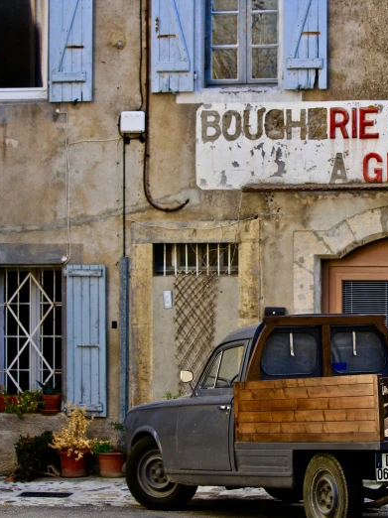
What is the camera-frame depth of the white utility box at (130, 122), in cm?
1313.3
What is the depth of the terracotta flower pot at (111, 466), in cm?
1280.5
